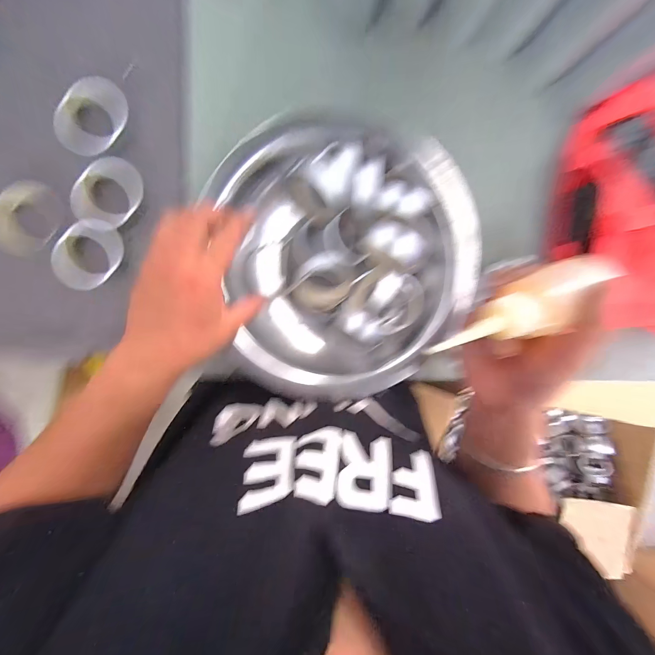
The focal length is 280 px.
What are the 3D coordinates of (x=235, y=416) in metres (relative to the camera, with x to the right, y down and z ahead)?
(-0.103, 0.100, 0.314)

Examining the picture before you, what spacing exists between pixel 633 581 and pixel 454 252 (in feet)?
5.097

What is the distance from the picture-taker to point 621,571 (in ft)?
2.581

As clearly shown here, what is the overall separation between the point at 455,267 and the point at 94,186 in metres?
0.427

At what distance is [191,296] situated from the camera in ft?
0.732

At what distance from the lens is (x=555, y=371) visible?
21.7 cm

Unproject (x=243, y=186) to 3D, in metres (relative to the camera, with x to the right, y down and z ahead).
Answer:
(-0.093, -0.157, 0.309)

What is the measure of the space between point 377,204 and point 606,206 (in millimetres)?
280

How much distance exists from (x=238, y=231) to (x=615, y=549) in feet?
4.245

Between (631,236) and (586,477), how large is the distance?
0.915m

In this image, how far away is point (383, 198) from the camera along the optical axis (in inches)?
11.88

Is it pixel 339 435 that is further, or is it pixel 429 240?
pixel 429 240

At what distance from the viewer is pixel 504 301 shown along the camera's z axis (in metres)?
0.199

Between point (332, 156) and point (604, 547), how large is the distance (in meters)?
1.278

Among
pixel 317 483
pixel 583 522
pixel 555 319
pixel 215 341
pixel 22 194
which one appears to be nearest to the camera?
pixel 555 319

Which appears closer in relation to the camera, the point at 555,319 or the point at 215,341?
the point at 555,319

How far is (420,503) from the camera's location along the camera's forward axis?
229mm

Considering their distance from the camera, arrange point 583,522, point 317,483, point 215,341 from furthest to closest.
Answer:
point 583,522
point 215,341
point 317,483

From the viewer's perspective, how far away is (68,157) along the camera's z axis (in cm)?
37.0

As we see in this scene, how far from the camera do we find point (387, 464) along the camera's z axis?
0.243m

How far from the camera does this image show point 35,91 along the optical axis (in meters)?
0.324

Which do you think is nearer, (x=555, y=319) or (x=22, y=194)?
(x=555, y=319)

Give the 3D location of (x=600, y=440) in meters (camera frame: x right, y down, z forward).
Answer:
(0.849, 0.351, 0.864)
